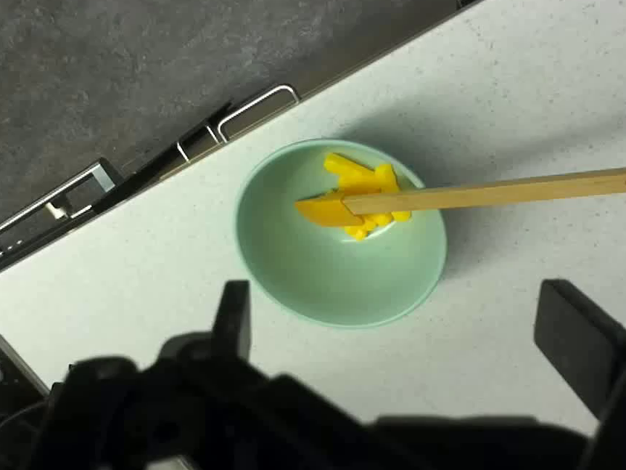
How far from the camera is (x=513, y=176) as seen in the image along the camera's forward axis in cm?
45.4

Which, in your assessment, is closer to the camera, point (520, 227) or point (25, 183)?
point (520, 227)

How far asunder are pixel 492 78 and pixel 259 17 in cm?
93.6

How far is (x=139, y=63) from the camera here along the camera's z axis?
134.1 cm

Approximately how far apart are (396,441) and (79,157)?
1.61m

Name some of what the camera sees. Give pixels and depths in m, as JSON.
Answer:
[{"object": "ladle", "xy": [504, 193], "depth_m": 0.315}, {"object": "pale mint-green bowl", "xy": [344, 280], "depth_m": 0.453}]

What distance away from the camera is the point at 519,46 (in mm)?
404

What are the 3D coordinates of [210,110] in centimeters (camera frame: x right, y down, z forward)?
(-26.6, -32.4, 136.6)

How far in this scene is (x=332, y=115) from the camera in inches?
17.67

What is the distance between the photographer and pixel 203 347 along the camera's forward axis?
0.379 ft

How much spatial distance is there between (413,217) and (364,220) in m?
0.04

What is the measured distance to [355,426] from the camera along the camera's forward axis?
88 millimetres

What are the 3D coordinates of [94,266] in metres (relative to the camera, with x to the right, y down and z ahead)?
(-0.238, 0.035, 0.570)

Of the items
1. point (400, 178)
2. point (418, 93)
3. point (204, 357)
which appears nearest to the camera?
point (204, 357)

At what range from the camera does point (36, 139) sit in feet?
4.96

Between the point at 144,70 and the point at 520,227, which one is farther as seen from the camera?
the point at 144,70

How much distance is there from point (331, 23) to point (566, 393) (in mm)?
938

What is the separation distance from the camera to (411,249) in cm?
42.4
